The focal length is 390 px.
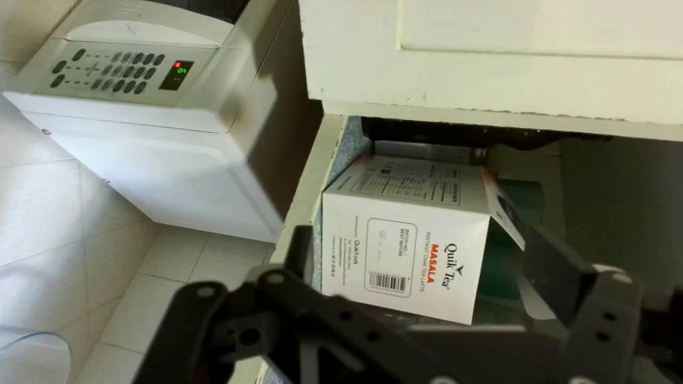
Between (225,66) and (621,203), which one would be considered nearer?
(225,66)

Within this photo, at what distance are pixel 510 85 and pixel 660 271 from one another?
0.729 feet

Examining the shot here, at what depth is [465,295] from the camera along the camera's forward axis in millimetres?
302

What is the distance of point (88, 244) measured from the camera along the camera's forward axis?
1.729 ft

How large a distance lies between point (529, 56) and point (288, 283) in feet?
0.768

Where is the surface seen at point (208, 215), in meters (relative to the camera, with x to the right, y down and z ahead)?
(-0.180, 0.029, 0.519)

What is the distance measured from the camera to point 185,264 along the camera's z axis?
61.1 cm

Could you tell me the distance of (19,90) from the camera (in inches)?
15.09

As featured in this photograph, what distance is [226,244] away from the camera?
2.052ft

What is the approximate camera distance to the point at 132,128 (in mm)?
382

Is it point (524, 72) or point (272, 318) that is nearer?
point (272, 318)

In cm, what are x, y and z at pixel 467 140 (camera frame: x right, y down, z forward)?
(12.6, -5.4, 39.8)

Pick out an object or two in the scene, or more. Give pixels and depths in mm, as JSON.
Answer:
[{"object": "tea box", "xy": [400, 256], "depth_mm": 304}]

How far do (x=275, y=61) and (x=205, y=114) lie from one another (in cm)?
11.6

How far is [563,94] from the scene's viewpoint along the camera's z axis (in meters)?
0.266

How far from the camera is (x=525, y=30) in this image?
252 mm

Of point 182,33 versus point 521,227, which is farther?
point 182,33

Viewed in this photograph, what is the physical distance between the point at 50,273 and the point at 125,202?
5.22 inches
